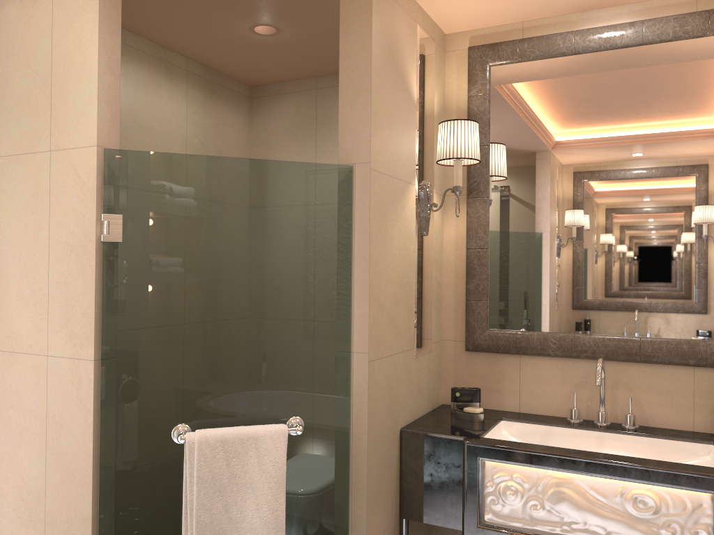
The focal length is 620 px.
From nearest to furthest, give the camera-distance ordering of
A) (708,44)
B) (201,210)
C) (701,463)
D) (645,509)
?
(645,509)
(701,463)
(708,44)
(201,210)

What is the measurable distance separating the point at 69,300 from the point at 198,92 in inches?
64.5

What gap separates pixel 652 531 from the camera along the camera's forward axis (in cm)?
190

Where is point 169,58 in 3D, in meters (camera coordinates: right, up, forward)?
(-0.90, 1.01, 2.98)

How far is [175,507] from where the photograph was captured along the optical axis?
4.58 meters

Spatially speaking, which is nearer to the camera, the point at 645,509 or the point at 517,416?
the point at 645,509

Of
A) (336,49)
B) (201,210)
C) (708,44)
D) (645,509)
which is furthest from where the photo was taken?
(201,210)

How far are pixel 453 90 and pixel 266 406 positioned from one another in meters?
3.08

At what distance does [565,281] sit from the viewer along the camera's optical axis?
98.2 inches

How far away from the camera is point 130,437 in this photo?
15.3 feet

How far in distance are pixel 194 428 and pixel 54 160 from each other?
10.8 ft

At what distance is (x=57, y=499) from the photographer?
1880 millimetres

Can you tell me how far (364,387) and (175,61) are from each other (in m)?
1.93

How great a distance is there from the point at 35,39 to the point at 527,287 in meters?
1.99

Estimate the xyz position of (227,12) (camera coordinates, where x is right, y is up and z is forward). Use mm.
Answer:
(-532, 1050, 2542)

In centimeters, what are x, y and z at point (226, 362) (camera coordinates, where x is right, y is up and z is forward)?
(-105, -77, 499)

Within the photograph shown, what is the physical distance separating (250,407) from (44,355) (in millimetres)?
3126

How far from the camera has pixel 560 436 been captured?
2.38 metres

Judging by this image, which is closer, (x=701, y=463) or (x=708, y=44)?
(x=701, y=463)

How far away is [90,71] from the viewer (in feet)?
6.03

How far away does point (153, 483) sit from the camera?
4596 millimetres

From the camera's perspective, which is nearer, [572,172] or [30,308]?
[30,308]

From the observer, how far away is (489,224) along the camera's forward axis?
2.63m
